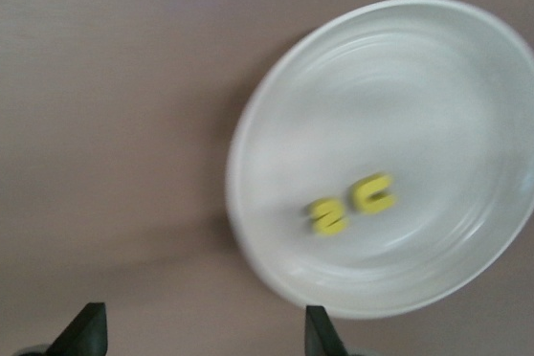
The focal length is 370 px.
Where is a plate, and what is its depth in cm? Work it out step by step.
Pixel: (412, 91)
Opposite edges: (381, 3), (381, 316)
Size in pixels = 316 − 3 = 313 px
Physical size ≈ 19.9 cm
Distance = focal length × physical size ÷ size in pixels = 370 × 19.9 ÷ 313 = 23.5 cm
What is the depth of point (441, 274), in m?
0.259
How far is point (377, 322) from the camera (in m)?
0.289
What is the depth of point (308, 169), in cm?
23.7
